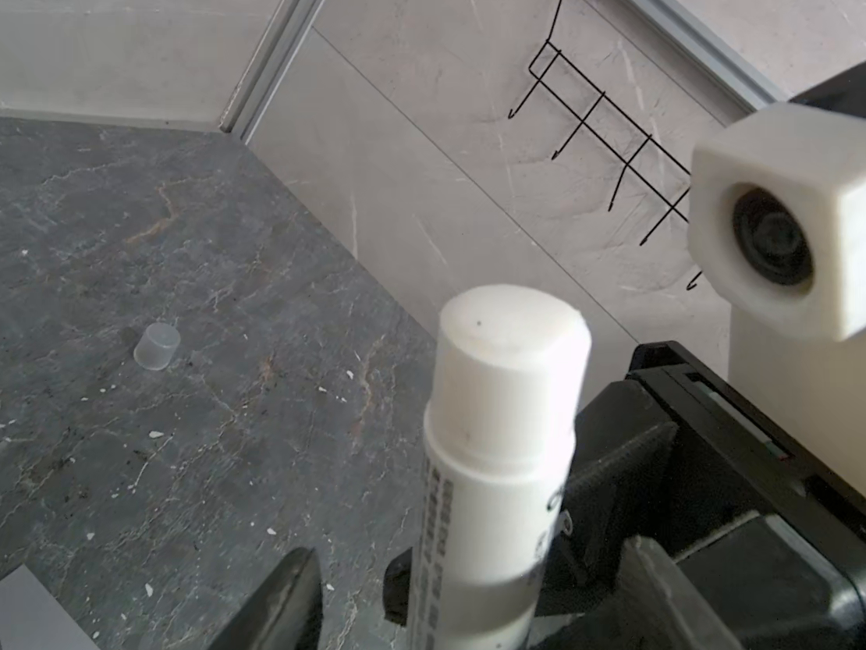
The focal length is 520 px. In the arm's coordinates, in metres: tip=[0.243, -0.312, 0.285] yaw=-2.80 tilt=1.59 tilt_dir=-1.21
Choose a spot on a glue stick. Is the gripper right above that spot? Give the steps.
Glue stick: pixel (498, 421)
Where the gripper would land: (468, 583)
Offset right in the image: about -0.019 m (as if seen from straight overhead; perspective puts the point's pixel right of the landing spot)
Offset up in the image: about -0.005 m (as if seen from straight overhead; perspective puts the point's pixel above the landing spot)
Image right, in the arm's axes = (cos(yaw), sin(yaw)) = (cos(-2.80), sin(-2.80)) = (-0.942, -0.335)
Image up, in the arm's axes = (-sin(yaw), cos(yaw)) = (0.335, -0.942)
Move = offset right * image right + offset up * image up = -0.019 * (-0.942, -0.335) + (-0.005) * (0.335, -0.942) = (0.016, 0.011) m
Goal = tip + move = (0.243, -0.312) + (0.016, 0.011) = (0.259, -0.301) m
Length of the move = sqrt(0.016^2 + 0.011^2) = 0.019 m
Lined up (within 0.02 m)? 0.019 < 0.02, so yes
